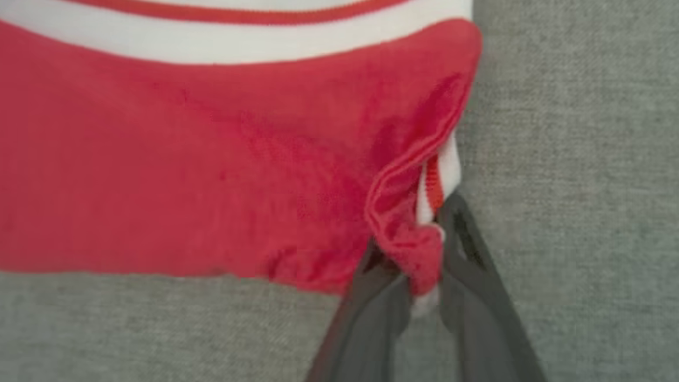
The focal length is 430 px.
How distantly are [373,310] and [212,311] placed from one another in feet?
0.170

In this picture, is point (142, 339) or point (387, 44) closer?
point (387, 44)

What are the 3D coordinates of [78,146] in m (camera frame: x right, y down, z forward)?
(-0.060, -0.011, 0.108)

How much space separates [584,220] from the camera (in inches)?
3.44

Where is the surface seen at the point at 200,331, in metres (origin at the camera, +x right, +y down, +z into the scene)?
(-0.032, 0.033, 0.108)

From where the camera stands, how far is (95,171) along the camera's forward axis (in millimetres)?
107

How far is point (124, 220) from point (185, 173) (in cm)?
1.8

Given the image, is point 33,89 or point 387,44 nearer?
point 387,44

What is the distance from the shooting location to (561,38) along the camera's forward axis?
92 millimetres

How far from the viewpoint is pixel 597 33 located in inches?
3.54

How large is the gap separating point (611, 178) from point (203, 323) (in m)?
0.099

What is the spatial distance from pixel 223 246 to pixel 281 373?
32mm

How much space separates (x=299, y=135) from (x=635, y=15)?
82mm

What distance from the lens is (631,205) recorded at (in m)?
0.085

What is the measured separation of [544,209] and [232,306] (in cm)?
7.5

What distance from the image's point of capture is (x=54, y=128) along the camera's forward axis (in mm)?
110

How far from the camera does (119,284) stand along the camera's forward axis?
11.4 centimetres

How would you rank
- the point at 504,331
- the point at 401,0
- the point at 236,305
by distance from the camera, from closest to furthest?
the point at 504,331 < the point at 401,0 < the point at 236,305

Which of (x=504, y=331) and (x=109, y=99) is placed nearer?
(x=504, y=331)

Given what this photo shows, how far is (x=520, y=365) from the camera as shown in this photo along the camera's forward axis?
0.059 m

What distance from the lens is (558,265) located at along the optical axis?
0.088m

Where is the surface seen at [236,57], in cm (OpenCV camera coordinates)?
(-2.3, -3.0, 9.9)

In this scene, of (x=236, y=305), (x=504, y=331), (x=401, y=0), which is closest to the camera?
(x=504, y=331)
